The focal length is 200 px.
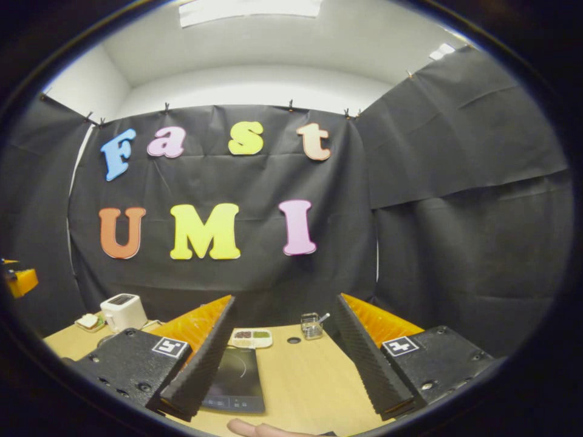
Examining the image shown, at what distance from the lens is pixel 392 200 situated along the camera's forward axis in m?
0.941

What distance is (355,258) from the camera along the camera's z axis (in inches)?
40.83

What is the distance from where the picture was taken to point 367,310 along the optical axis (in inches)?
4.56

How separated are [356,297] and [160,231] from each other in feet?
3.774

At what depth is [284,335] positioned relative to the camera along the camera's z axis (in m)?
0.683

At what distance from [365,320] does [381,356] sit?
4.4 centimetres

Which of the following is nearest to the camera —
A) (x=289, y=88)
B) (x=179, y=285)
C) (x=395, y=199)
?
(x=179, y=285)

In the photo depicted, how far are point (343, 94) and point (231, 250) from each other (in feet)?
5.393

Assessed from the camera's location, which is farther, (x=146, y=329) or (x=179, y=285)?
(x=179, y=285)

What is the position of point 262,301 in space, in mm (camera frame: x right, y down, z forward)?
(-146, 479, 905)

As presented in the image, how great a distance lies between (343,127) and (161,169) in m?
1.171

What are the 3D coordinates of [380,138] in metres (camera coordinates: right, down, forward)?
(0.529, -0.536, 0.987)

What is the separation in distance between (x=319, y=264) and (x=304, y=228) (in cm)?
23.7

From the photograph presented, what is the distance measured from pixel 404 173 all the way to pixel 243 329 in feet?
3.706

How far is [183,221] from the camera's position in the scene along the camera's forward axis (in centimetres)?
88.9

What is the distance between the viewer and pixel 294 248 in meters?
0.984

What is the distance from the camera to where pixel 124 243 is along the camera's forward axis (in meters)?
0.750

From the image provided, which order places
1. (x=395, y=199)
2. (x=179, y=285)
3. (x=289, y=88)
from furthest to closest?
(x=289, y=88) → (x=395, y=199) → (x=179, y=285)

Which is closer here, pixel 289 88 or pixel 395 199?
pixel 395 199

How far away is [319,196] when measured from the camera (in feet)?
3.452

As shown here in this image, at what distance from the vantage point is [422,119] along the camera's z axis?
0.656m

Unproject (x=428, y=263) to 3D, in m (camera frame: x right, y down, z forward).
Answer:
(0.615, 0.221, 0.698)

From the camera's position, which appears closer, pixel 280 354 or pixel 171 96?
pixel 280 354
